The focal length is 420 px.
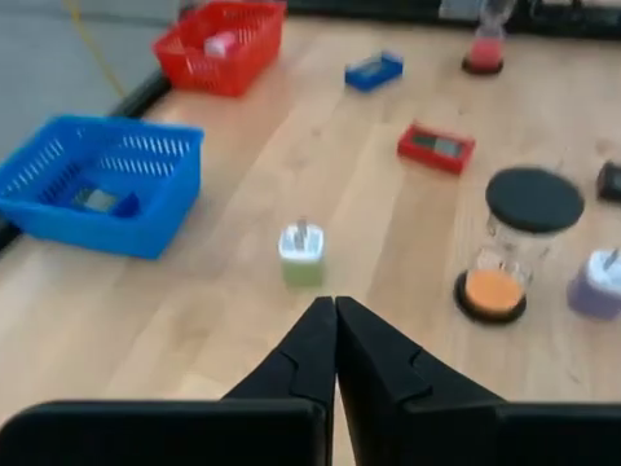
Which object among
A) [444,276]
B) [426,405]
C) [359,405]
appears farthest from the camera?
[444,276]

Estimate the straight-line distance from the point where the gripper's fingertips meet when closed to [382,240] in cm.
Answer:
23.1

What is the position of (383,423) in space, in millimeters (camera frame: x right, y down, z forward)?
(11, 30, 66)

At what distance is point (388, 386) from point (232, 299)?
250 millimetres

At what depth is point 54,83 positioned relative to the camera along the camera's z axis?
2.137 metres

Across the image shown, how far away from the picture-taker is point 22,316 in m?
0.299

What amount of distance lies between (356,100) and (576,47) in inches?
11.39

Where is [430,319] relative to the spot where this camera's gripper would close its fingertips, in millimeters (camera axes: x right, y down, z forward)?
(75, 38, 177)

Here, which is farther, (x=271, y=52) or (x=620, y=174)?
(x=271, y=52)

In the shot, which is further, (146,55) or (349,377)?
(146,55)

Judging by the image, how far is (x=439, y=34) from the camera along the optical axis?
564 millimetres

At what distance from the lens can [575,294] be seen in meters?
0.285

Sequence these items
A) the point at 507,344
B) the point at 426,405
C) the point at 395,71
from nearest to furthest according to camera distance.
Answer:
the point at 426,405 → the point at 507,344 → the point at 395,71

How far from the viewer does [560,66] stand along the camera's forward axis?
1.619 ft

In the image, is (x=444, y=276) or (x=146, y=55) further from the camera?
(x=146, y=55)

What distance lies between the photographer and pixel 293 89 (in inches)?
19.35

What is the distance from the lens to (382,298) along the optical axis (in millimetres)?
299

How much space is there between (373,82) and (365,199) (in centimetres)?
18.2

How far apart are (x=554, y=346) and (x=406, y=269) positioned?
0.342 ft

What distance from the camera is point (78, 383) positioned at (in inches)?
10.36

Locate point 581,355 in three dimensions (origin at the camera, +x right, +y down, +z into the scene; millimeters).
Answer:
(169, 76, 266)

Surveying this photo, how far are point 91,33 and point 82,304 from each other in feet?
9.363

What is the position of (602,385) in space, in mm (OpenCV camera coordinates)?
(173, 90, 254)

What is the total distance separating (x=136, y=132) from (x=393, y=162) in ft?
0.771

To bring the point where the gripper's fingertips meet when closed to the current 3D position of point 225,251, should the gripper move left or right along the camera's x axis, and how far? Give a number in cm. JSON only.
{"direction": "left", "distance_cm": 7.3}

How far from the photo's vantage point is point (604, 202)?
0.351 meters

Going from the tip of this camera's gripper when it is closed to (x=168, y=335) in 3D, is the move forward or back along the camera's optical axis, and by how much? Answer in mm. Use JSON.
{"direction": "forward", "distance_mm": 175}
